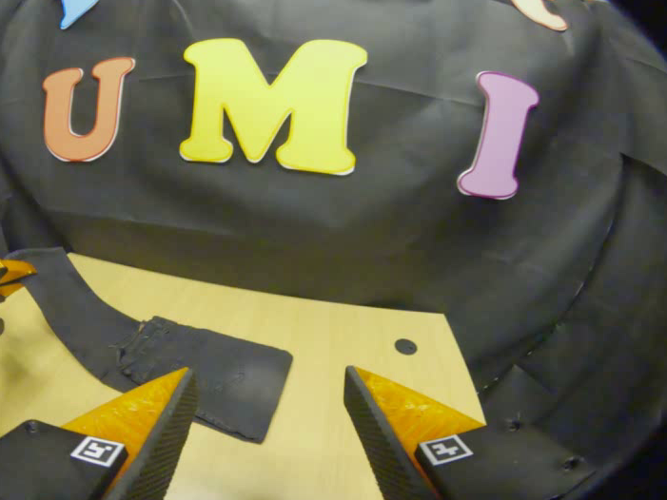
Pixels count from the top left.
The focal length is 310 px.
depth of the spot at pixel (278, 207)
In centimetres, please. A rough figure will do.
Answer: Depth: 59 centimetres.
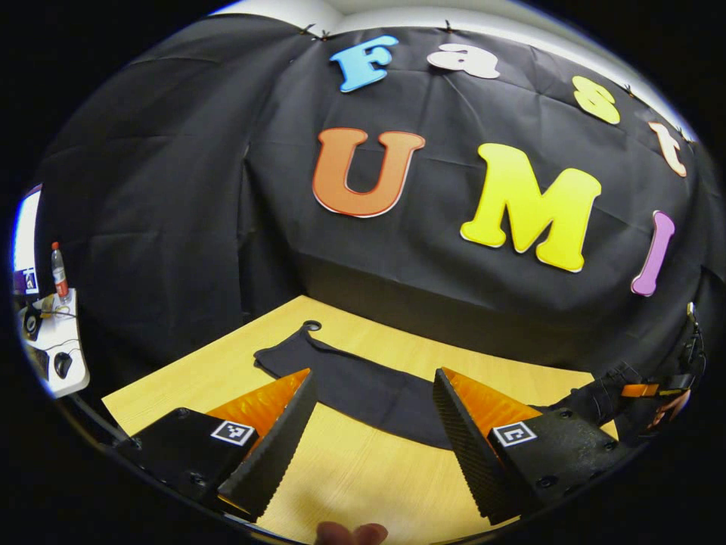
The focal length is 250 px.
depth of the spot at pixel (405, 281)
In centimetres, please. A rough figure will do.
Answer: Depth: 63 centimetres.
